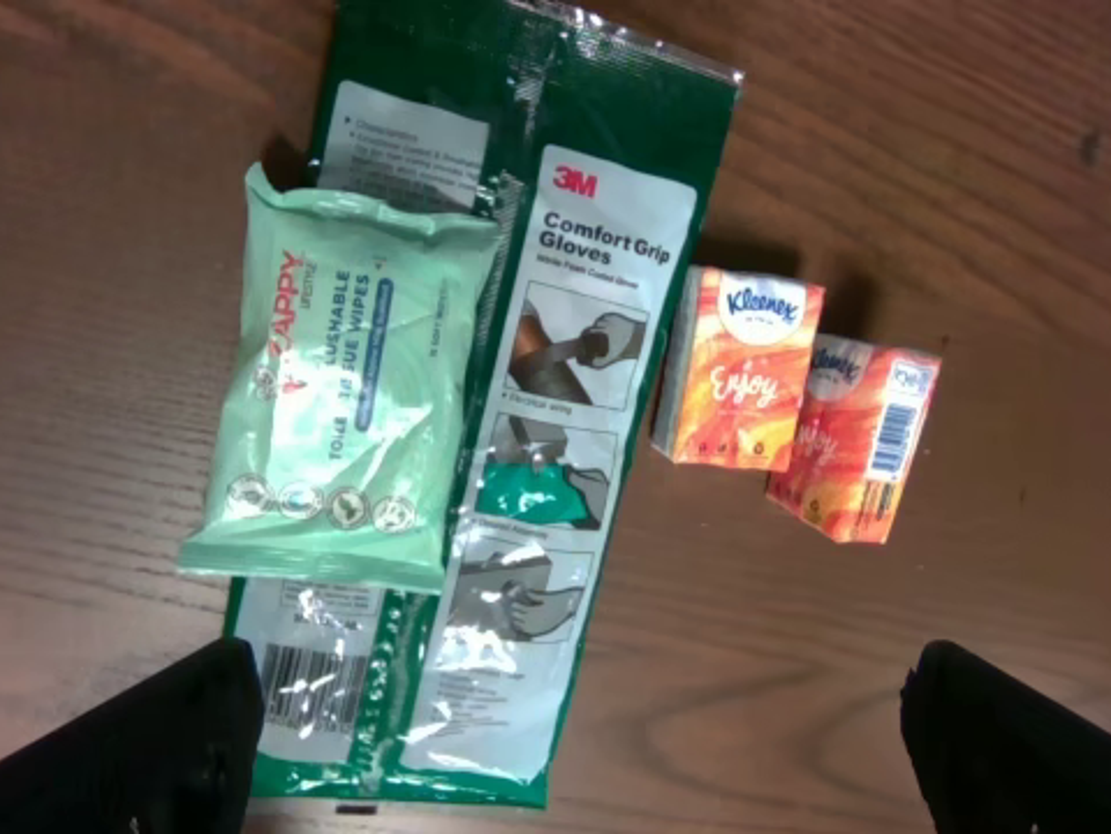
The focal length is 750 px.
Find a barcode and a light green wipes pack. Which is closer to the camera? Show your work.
Barcode: at (311, 679), depth ≈ 27.2 cm
Light green wipes pack: at (364, 274), depth ≈ 22.6 cm
Comparison: 22.6 < 27.2
Closer to the camera: light green wipes pack
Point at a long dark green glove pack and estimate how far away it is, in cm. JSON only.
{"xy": [512, 114], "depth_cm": 25.0}
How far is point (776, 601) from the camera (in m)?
0.342
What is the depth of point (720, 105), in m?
0.271
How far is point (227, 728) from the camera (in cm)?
9.1
